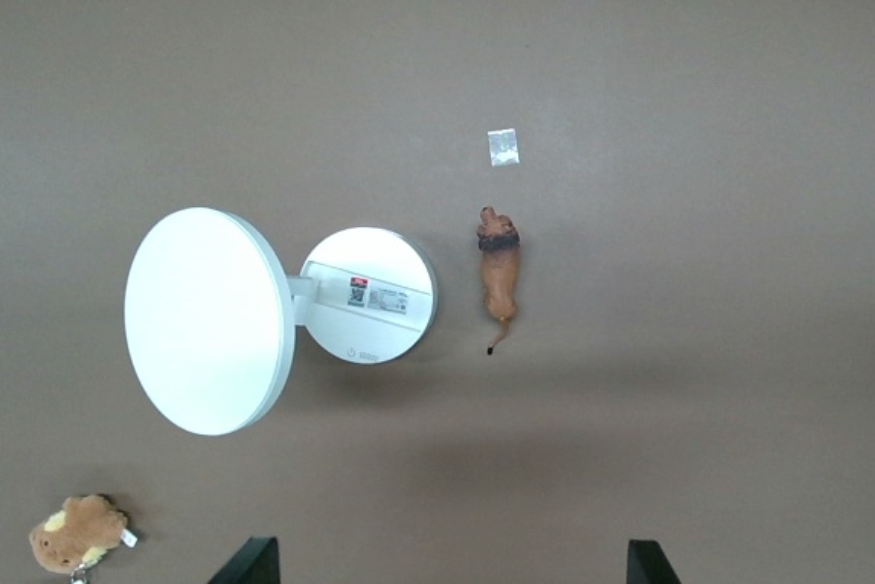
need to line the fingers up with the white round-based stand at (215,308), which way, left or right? Left.
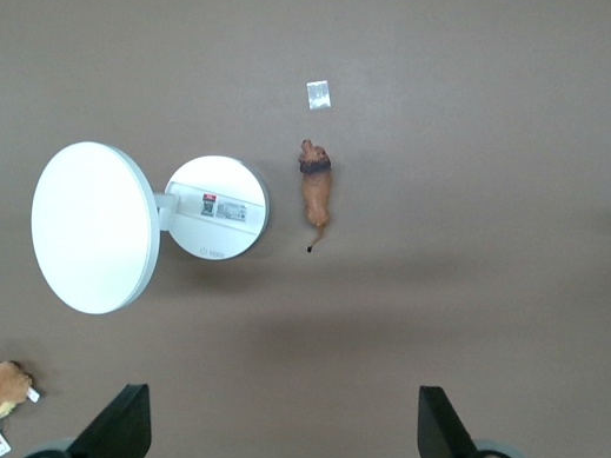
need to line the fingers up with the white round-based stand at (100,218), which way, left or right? Left.
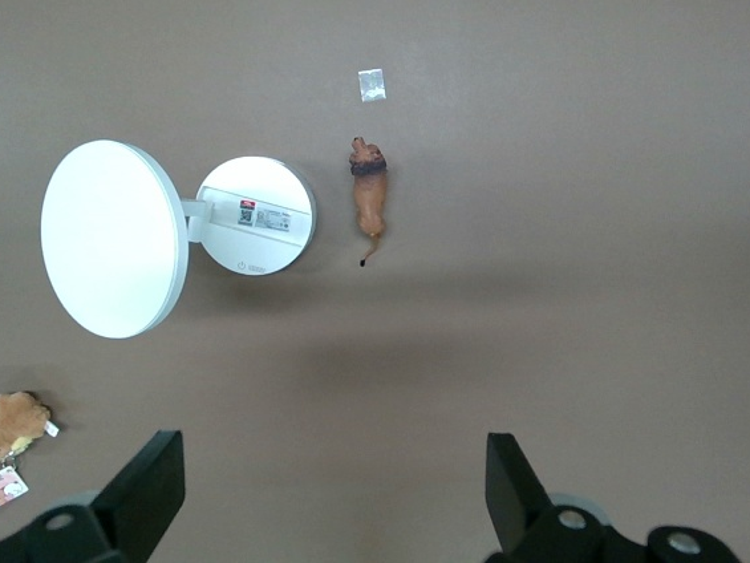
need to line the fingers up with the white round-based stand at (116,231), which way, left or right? Left.
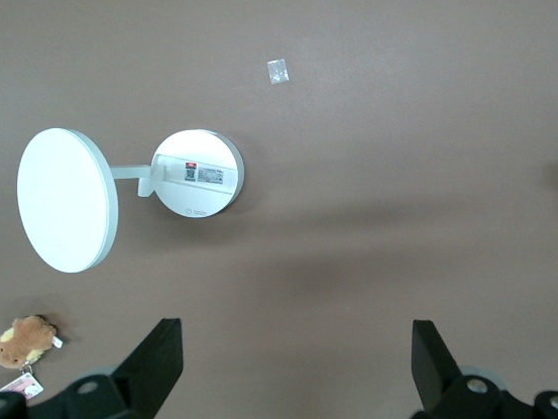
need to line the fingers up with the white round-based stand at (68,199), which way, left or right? Left.
